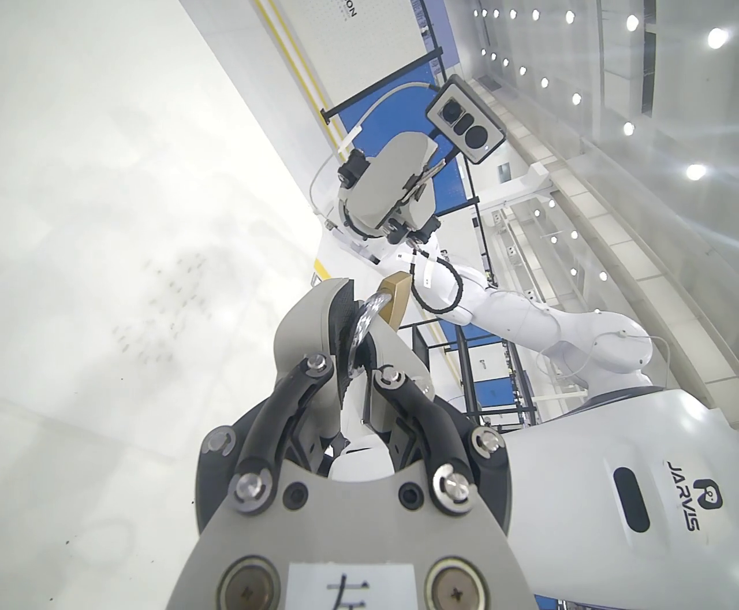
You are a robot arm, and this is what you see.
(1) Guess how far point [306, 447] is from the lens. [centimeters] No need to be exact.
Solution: 8 centimeters from the camera.
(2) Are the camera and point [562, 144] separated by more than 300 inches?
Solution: Nope.
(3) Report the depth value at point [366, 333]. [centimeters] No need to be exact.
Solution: It's about 12 centimeters away.
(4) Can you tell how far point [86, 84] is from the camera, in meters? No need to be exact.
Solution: 0.25 meters or so.
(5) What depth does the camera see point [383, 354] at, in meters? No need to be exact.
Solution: 0.11 meters.
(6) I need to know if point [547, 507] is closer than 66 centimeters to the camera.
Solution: Yep.
